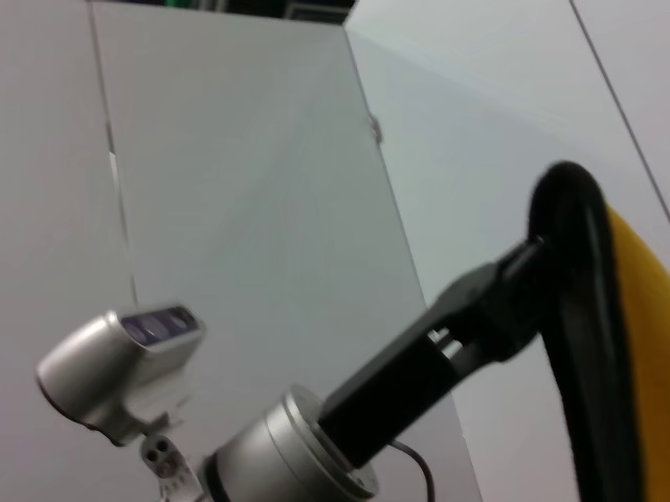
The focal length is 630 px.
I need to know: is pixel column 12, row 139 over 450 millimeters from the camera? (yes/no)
Yes.

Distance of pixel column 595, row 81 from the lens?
The depth is 65.6 centimeters.

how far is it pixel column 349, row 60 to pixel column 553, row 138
Roughly 47.9 centimeters.

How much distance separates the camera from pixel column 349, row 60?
Close to 108.3 centimeters.

